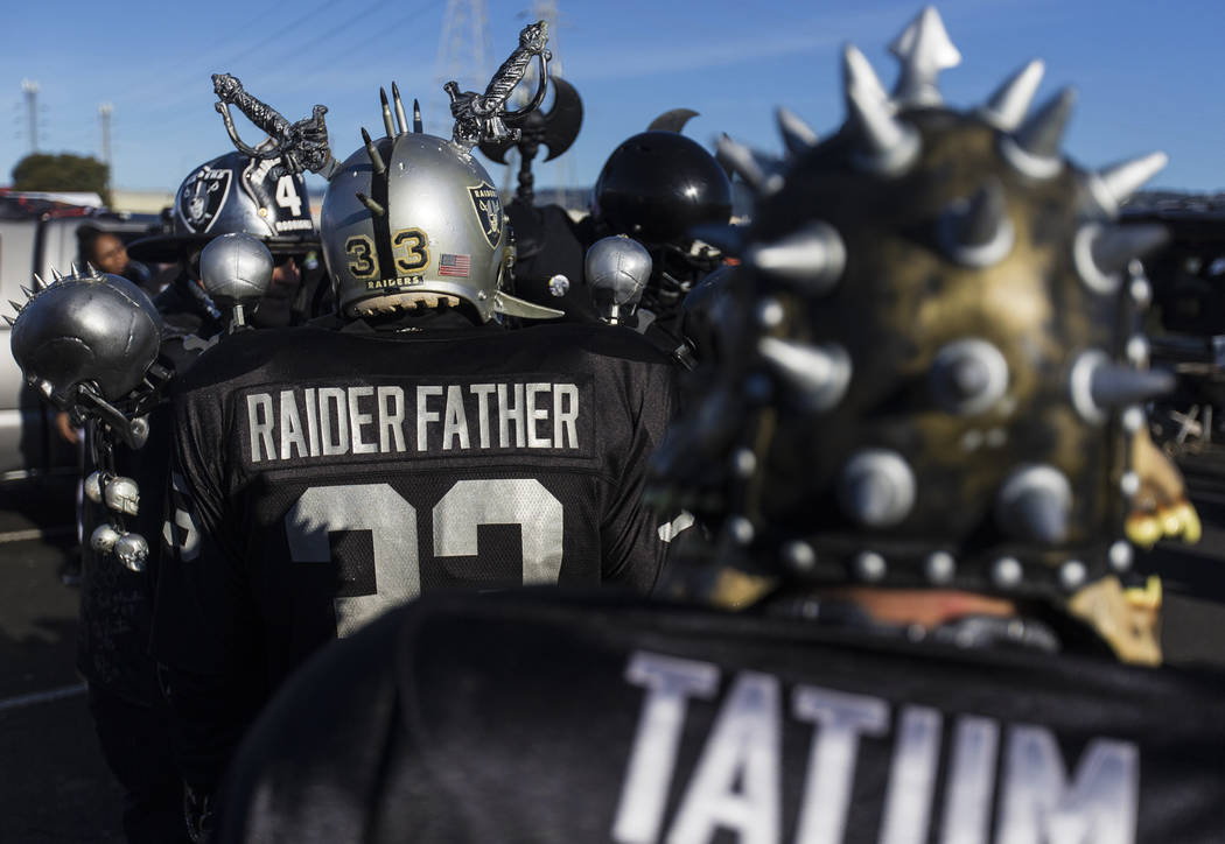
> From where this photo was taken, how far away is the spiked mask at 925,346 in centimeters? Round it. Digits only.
125
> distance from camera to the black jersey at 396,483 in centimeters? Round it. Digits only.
195
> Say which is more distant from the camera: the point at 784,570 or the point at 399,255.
point at 399,255
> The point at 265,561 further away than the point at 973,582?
Yep
